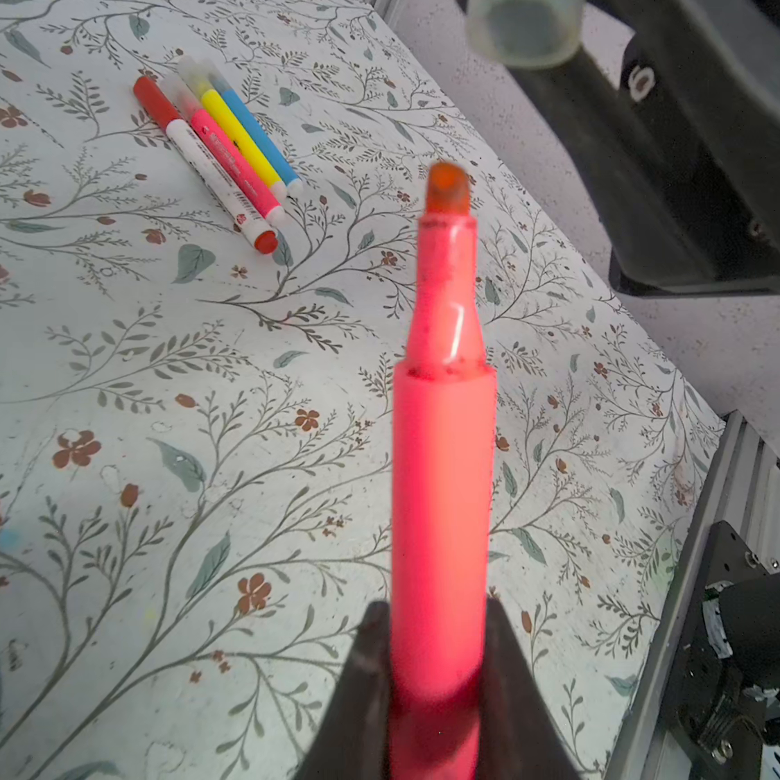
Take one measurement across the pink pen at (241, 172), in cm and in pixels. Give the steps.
Physical size ≈ 13.7 cm
Endpoints: (165, 77), (285, 226)
Size in the image = sqrt((285 - 165)^2 + (226 - 77)^2) = 191 px
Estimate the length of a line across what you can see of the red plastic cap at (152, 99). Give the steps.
Physical size ≈ 3.5 cm
Endpoints: (137, 80), (170, 121)
Size in the image = sqrt((170 - 137)^2 + (121 - 80)^2) = 53 px
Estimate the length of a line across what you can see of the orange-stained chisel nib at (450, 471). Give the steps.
Physical size ≈ 1.4 cm
Endpoints: (393, 471), (491, 472)
Size in the image = sqrt((491 - 393)^2 + (472 - 471)^2) = 98 px
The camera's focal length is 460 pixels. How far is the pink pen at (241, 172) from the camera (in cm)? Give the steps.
Depth = focal length * physical size / size in the image = 460 * 13.7 / 191 = 33.0 cm
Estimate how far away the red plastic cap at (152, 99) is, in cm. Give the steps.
Depth = focal length * physical size / size in the image = 460 * 3.5 / 53 = 30.4 cm
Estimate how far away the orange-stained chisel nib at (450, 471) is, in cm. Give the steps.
Depth = focal length * physical size / size in the image = 460 * 1.4 / 98 = 6.6 cm
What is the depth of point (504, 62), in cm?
6.8
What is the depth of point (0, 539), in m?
0.175
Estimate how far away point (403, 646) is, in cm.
6.8
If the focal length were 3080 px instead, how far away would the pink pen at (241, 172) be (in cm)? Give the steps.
Depth = focal length * physical size / size in the image = 3080 * 13.7 / 191 = 220.9 cm
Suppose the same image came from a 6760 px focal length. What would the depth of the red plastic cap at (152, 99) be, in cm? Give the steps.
Depth = focal length * physical size / size in the image = 6760 * 3.5 / 53 = 446.4 cm
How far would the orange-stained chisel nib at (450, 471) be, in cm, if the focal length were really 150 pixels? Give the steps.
Depth = focal length * physical size / size in the image = 150 * 1.4 / 98 = 2.1 cm
